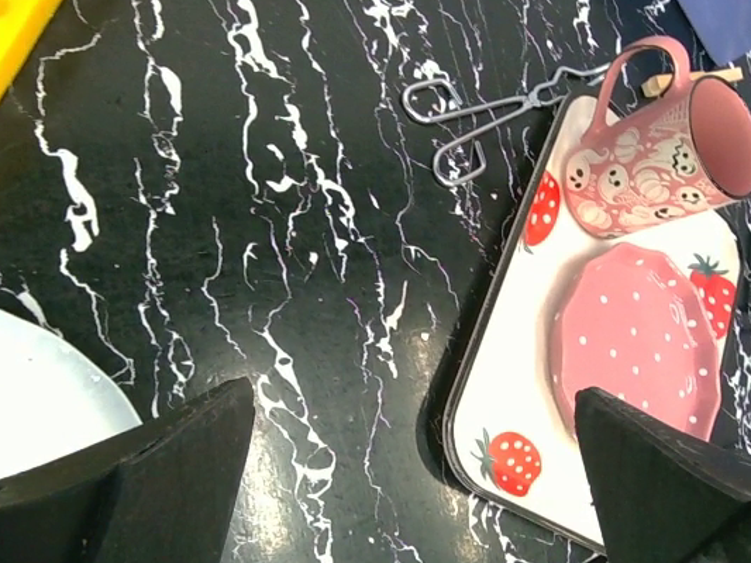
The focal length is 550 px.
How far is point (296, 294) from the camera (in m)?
0.329
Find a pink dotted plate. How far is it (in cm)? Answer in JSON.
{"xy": [633, 337], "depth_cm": 45.9}
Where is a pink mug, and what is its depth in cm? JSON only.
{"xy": [682, 156], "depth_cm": 35.6}
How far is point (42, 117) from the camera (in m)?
0.272
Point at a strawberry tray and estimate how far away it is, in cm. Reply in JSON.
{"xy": [510, 445], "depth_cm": 39.1}
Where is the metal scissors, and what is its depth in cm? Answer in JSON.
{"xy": [538, 97], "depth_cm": 45.5}
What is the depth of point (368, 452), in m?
0.341
